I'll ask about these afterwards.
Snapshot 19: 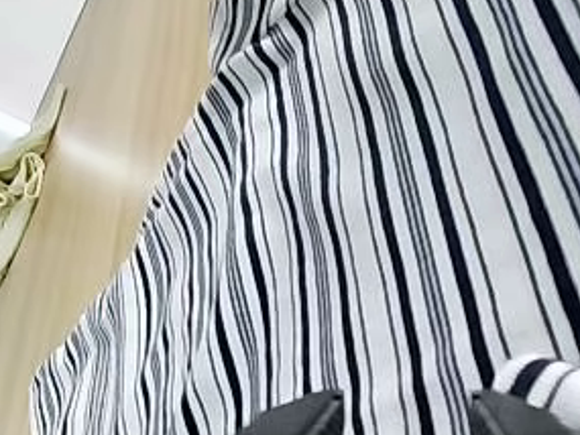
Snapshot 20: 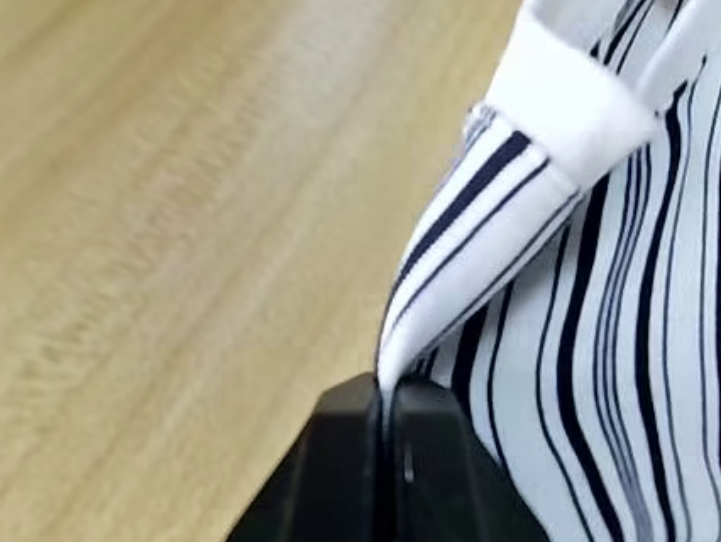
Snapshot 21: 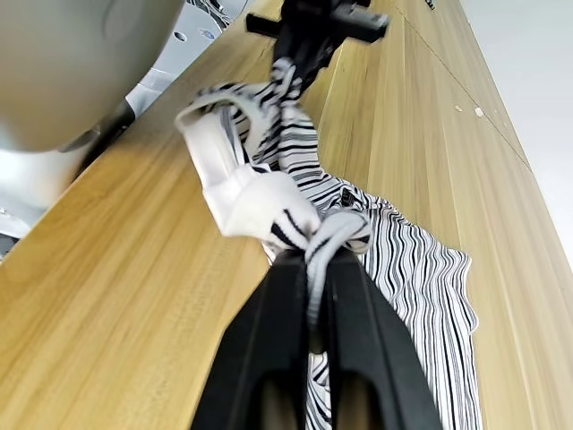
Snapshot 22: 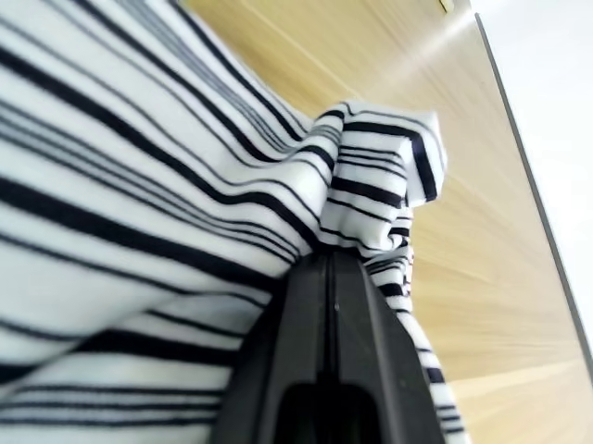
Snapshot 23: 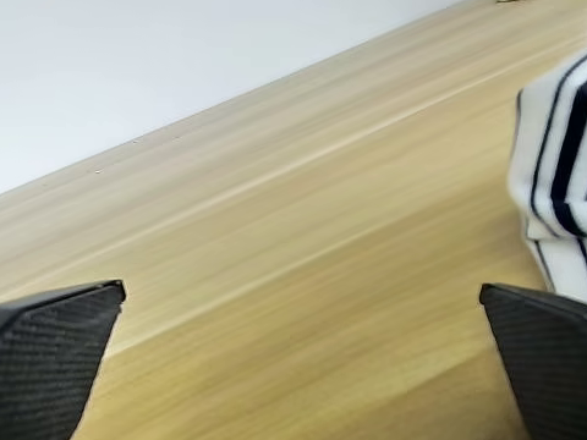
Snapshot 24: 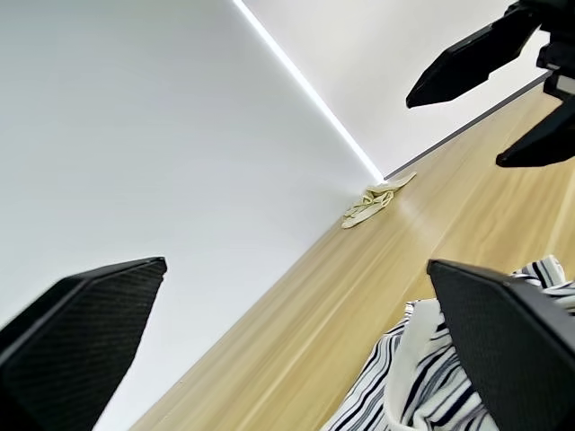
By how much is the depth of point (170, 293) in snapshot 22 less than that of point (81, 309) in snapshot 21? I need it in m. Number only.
0.075
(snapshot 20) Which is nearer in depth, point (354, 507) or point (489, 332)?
point (354, 507)
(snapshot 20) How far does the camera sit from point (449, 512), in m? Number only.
0.058
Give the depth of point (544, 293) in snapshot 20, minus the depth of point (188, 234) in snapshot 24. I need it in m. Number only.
-0.635
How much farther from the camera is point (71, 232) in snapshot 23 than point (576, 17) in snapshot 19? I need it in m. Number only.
0.183
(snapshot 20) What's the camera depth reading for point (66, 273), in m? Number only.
0.148
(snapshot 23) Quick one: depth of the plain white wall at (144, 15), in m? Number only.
0.558
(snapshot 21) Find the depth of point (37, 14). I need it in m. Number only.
0.072
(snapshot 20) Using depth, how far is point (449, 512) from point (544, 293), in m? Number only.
0.069
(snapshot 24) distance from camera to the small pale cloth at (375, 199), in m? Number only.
0.775
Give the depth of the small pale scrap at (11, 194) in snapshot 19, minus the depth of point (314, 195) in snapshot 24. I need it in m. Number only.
-0.206
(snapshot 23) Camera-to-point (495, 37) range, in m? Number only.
0.413
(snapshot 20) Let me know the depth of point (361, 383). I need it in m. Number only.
0.080
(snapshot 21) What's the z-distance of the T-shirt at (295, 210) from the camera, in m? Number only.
0.093
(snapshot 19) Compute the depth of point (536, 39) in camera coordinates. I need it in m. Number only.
0.154
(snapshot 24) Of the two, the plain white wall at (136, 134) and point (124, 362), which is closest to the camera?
point (124, 362)
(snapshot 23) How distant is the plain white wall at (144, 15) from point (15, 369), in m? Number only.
0.615
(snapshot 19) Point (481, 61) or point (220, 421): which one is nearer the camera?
point (481, 61)
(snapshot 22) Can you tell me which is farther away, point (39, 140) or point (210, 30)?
point (210, 30)
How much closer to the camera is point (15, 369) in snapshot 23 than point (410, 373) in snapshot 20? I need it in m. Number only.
0.027
